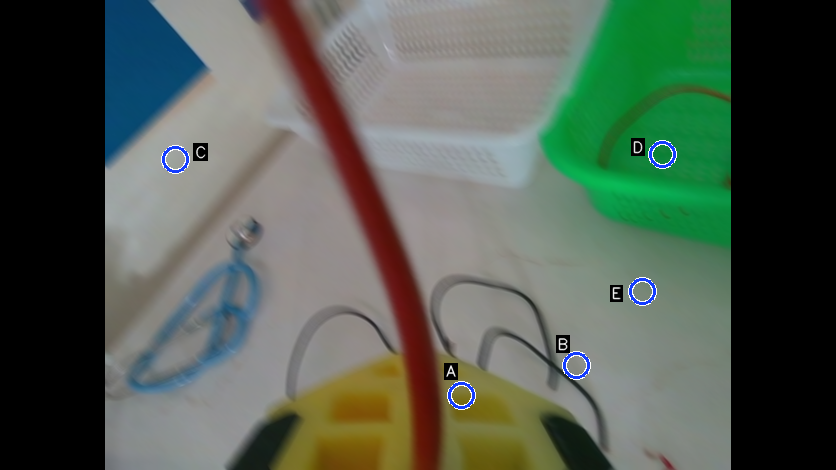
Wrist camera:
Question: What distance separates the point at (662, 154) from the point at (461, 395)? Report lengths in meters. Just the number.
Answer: 0.37

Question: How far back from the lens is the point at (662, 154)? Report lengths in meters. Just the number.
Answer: 0.35

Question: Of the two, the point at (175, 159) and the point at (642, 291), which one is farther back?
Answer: point at (175, 159)

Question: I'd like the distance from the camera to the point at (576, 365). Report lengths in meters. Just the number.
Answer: 0.29

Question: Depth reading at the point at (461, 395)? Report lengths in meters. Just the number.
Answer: 0.07

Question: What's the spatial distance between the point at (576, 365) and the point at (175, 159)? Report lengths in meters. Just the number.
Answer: 0.58

